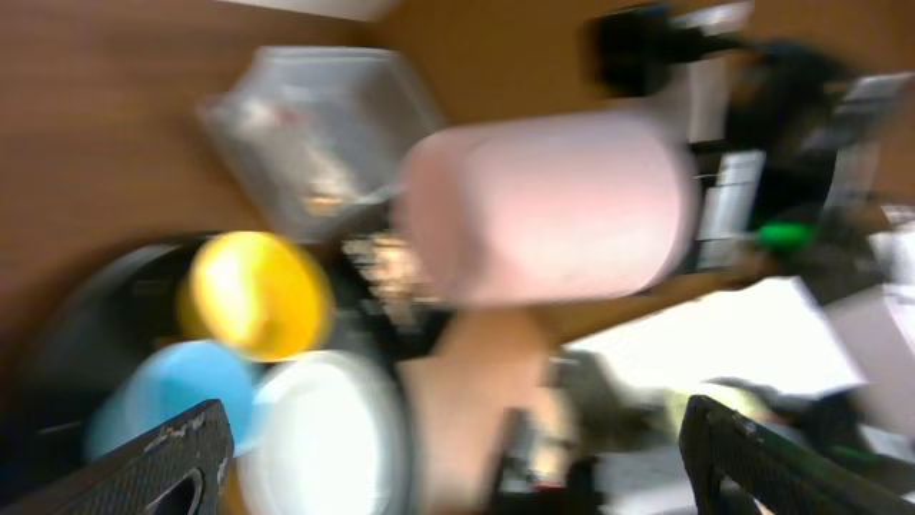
Only counting the approach direction, the small yellow bowl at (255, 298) is forward of the fingertip plane by 11.7 inches.
Taken left-right from the claw, the small yellow bowl is located 7.4 inches left.
